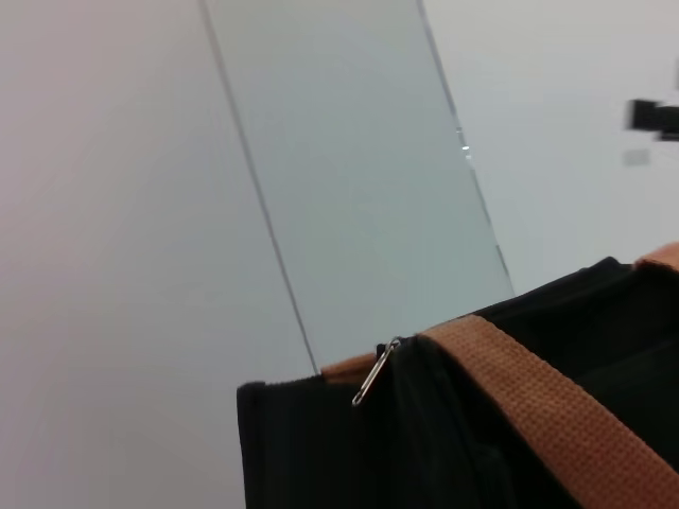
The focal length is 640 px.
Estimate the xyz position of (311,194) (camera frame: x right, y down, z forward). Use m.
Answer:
(-0.021, -0.064, 0.651)

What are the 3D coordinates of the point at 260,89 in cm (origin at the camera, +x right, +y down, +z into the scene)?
(-7.0, -16.4, 63.0)

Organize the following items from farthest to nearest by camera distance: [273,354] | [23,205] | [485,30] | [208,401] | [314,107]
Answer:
[485,30] > [314,107] > [273,354] > [208,401] > [23,205]

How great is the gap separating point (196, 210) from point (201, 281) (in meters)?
0.061

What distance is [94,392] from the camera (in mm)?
445

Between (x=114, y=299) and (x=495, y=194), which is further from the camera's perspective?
(x=495, y=194)

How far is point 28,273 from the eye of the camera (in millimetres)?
431

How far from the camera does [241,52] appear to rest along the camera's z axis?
620 mm

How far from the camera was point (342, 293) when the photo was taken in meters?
0.649

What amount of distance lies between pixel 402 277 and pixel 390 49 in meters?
0.299

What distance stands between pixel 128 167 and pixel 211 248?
3.67 inches

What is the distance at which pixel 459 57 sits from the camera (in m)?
0.886

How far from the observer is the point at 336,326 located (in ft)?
2.072

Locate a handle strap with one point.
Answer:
(540, 414)

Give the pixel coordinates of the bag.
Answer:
[317, 445]

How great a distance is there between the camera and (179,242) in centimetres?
52.2

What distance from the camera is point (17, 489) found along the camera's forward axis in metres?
0.397

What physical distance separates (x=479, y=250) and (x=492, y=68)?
0.243 m

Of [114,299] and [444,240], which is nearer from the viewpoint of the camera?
[114,299]
